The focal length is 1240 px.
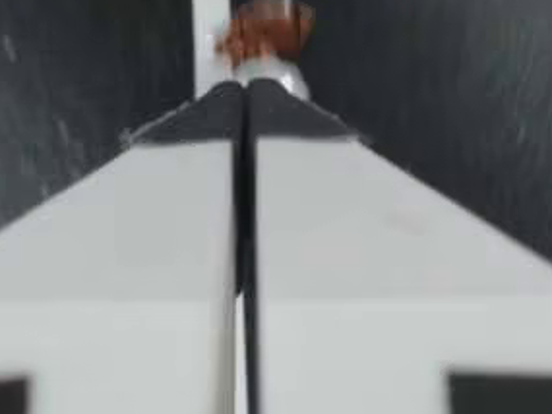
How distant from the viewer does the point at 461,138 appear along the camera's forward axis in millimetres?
283

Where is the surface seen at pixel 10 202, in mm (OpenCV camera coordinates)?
(-60, -1, 278)

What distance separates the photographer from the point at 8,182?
0.917ft

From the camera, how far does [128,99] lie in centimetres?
28.6

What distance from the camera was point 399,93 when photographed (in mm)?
287

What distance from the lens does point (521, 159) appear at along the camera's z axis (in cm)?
28.2

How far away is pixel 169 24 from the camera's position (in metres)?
0.29

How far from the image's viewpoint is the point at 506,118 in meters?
0.29

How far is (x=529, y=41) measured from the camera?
11.60 inches

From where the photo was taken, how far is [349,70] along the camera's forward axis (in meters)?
0.29
